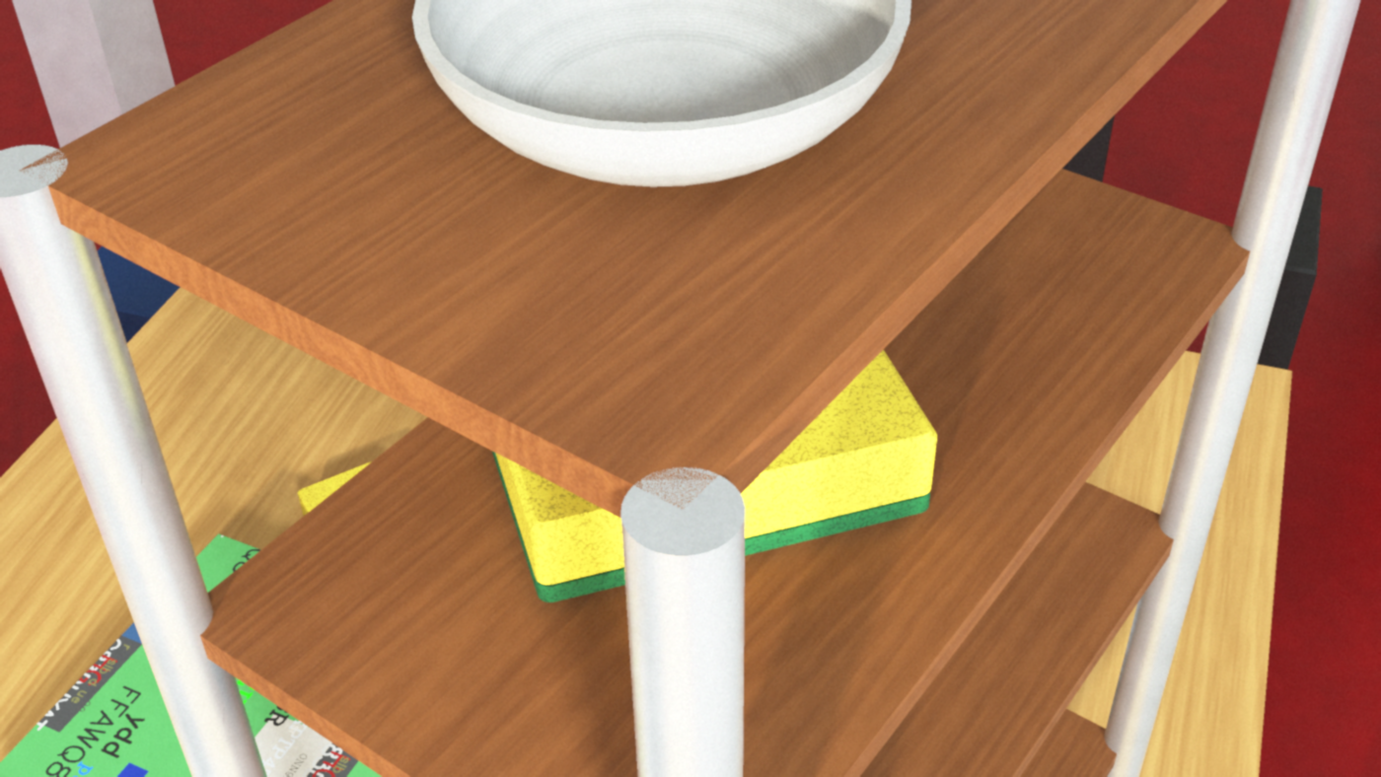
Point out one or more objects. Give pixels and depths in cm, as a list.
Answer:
- bowl [660, 78]: 34.0 cm

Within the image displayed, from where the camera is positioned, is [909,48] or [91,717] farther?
[91,717]

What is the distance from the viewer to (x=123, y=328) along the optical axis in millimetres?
2213

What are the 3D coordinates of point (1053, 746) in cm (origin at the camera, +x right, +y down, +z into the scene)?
(16.4, 16.2, 71.6)

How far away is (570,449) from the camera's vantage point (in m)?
0.26

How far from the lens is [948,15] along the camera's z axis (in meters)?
0.37

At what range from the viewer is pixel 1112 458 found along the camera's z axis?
1.07 metres

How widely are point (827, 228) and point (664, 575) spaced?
3.54 inches

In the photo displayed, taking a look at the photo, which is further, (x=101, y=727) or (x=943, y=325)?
(x=101, y=727)

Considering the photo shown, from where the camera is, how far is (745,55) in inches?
13.66

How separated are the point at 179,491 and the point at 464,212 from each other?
0.81 metres

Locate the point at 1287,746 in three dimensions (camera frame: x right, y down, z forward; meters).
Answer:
(0.761, 0.457, 2.023)

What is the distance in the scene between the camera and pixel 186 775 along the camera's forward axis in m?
0.82

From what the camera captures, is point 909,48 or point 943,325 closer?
point 909,48

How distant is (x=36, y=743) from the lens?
0.83 metres

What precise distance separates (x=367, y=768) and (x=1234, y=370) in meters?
0.48

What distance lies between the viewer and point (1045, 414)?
47.1 cm

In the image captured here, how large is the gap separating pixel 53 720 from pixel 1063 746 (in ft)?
1.72
